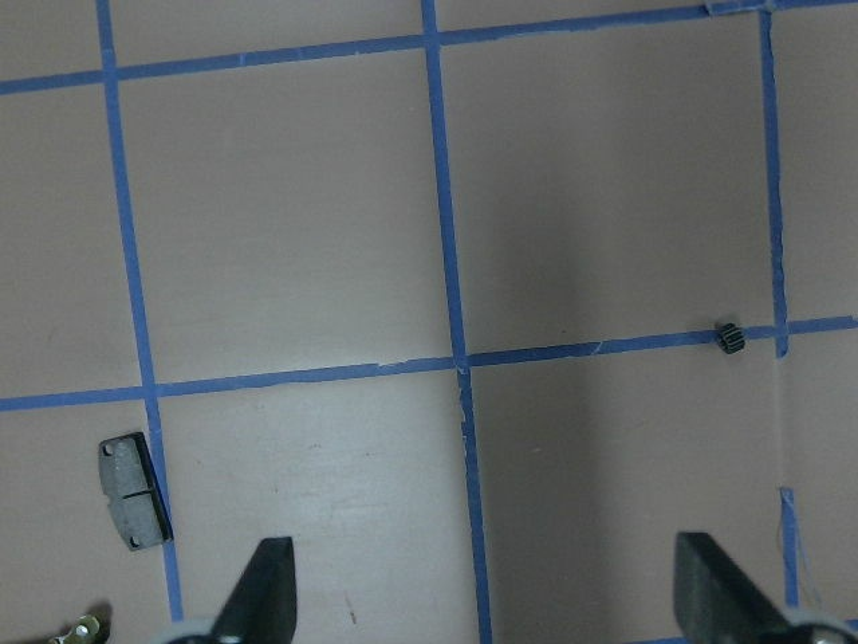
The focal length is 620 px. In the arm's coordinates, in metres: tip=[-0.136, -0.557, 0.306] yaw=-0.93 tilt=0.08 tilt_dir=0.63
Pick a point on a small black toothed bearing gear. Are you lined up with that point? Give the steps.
Small black toothed bearing gear: pixel (731, 336)
Where the gripper would land: (452, 385)
Offset right in the image ≈ 0.210 m
Offset up in the image ≈ 0.033 m
Image right, in the arm's axes = (cos(yaw), sin(yaw)) = (cos(-0.93), sin(-0.93)) = (0.598, -0.802)
Image up, in the arm's axes = (-sin(yaw), cos(yaw)) = (0.802, 0.598)
Move = offset right × image right + offset up × image up = 0.210 × (0.598, -0.802) + 0.033 × (0.802, 0.598) = (0.152, -0.149) m
New position = tip + move = (-0.136, -0.557) + (0.152, -0.149) = (0.016, -0.706) m
Distance to move = √(0.152² + (-0.149)²) = 0.213 m
Lined up (within 0.02 m)? 0.213 ≥ 0.02, so no
